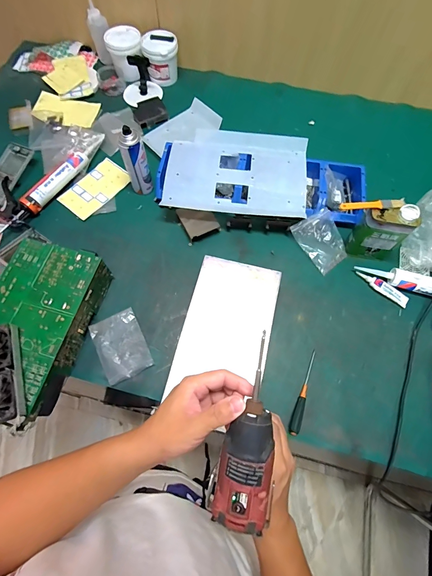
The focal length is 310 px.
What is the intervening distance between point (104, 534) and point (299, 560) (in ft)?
0.725

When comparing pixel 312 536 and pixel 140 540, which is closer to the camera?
pixel 140 540

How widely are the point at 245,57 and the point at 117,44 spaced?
1.525ft

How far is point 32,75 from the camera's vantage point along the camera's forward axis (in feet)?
4.082

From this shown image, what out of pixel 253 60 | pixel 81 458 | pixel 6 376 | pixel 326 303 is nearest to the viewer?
pixel 81 458

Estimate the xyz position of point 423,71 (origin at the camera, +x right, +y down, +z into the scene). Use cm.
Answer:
(71.2, -74.1, 104.9)

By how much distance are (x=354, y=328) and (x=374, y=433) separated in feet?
0.836

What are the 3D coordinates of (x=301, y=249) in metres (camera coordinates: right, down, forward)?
(0.251, -0.114, 0.895)

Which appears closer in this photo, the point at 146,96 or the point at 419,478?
the point at 146,96

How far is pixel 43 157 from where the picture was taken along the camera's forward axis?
102.9cm

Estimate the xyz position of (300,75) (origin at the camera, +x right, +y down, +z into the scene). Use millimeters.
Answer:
(313, -792, 1140)

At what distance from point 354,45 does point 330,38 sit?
8.4 centimetres

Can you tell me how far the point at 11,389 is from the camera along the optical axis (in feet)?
2.007

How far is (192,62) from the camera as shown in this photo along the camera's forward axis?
3.949ft

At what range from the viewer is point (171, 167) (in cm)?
92.4

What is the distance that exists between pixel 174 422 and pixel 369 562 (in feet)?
4.759

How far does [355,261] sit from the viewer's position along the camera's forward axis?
2.850 ft

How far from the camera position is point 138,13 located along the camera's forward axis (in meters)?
1.320

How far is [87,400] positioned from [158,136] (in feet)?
3.854

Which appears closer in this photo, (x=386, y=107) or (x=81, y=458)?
(x=81, y=458)

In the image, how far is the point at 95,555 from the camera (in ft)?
0.971

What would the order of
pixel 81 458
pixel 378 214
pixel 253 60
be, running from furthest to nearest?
pixel 253 60 → pixel 378 214 → pixel 81 458

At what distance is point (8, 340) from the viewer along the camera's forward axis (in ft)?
2.112
